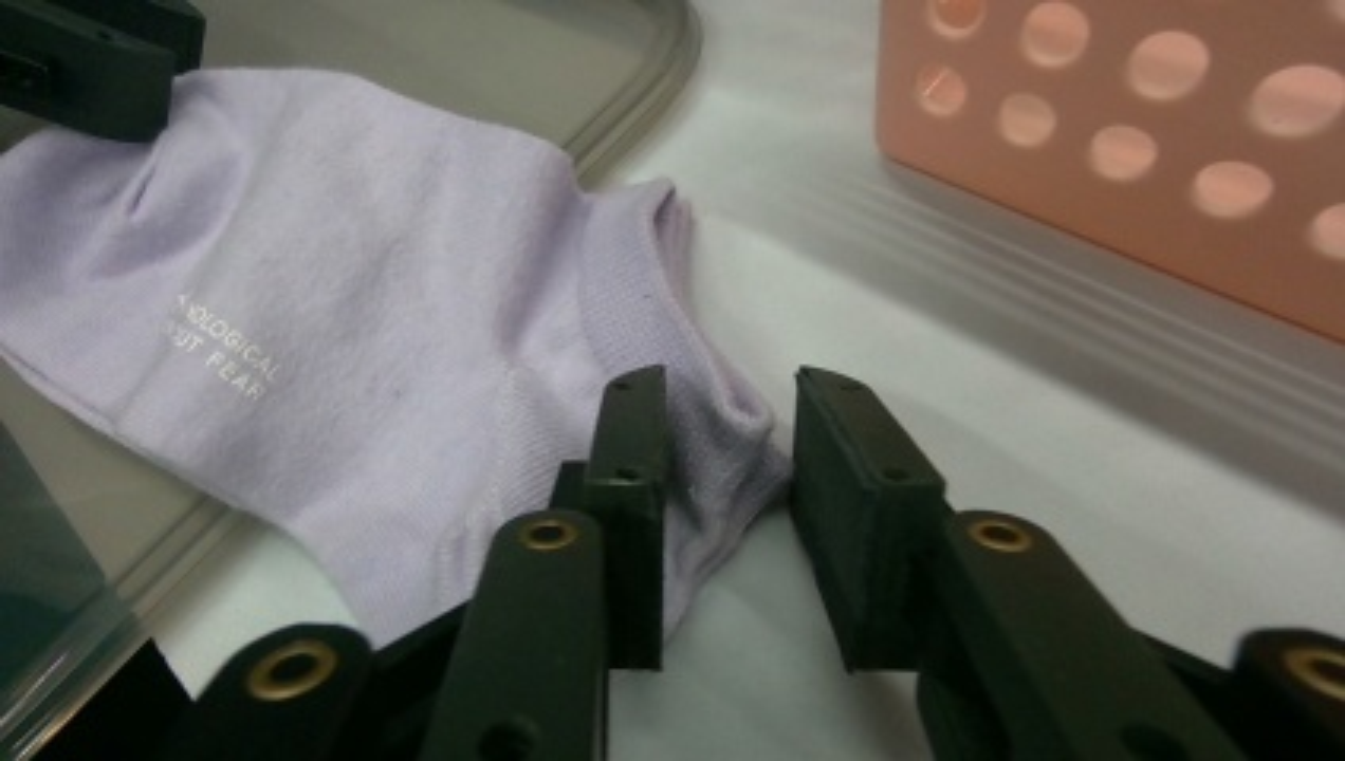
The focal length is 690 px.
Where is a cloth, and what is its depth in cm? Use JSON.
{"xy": [334, 302], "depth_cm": 12.5}
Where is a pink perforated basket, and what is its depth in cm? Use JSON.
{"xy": [1137, 118], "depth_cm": 9.8}
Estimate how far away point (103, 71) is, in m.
0.145
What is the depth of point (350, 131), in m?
0.133
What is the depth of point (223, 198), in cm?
13.9
